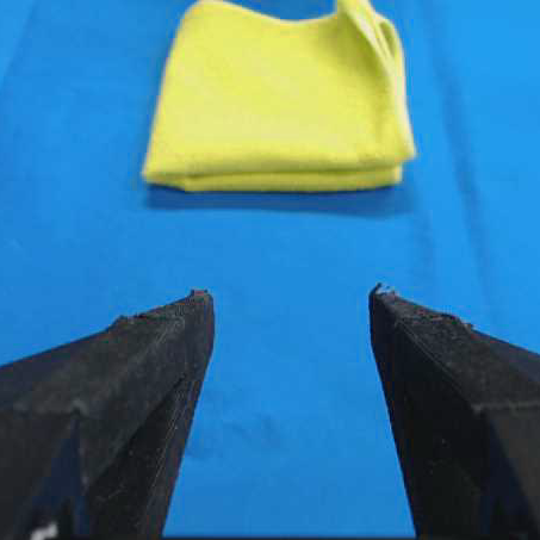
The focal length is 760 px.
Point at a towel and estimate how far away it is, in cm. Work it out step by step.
Position in the image: (281, 103)
Endpoints: (159, 96), (405, 96)
Size in pixels = 405 - 159 = 246 px
Real size ≈ 14.4 cm
Depth = focal length * real size / size in pixels = 760 * 14.4 / 246 = 44.5 cm
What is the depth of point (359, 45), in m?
0.456
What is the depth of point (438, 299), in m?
0.373
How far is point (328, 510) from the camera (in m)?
0.304
